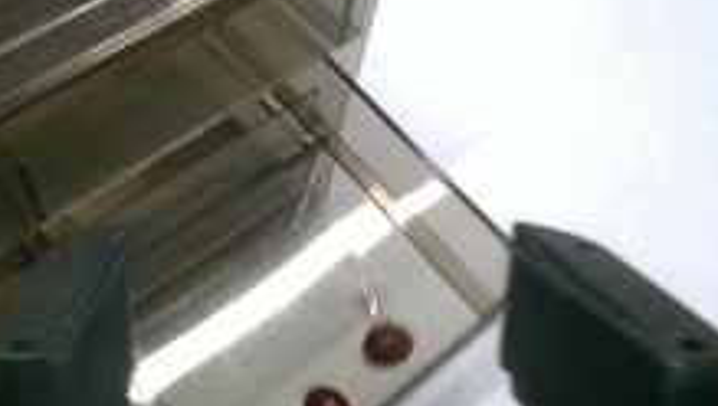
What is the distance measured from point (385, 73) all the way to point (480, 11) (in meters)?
0.050

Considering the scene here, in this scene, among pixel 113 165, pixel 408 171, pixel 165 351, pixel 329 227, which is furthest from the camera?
pixel 329 227

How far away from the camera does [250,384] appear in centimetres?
18.5

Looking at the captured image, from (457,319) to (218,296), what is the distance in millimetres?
68

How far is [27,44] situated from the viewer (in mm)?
102

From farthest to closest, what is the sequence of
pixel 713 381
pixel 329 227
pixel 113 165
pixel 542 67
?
pixel 542 67
pixel 329 227
pixel 113 165
pixel 713 381

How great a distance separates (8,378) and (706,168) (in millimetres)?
241

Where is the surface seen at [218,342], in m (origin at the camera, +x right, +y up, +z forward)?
(-0.038, -0.038, 0.189)

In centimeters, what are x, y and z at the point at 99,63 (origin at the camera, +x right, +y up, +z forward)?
(-3.9, 2.1, 10.4)

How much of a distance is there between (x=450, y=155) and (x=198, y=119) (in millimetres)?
117

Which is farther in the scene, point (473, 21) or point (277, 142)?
point (473, 21)

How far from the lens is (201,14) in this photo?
11.4 centimetres

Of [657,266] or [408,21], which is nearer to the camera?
[657,266]

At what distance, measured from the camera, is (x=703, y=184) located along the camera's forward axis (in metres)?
0.250

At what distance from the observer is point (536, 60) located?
10.50 inches

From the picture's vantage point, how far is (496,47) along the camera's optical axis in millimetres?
267

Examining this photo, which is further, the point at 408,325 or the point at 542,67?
the point at 542,67

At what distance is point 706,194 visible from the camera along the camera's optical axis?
0.813ft

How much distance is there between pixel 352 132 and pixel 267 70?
3.3 cm

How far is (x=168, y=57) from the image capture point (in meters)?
0.117

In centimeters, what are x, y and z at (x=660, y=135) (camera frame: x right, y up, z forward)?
(9.9, 2.2, 25.8)

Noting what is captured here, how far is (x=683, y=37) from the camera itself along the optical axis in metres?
0.286
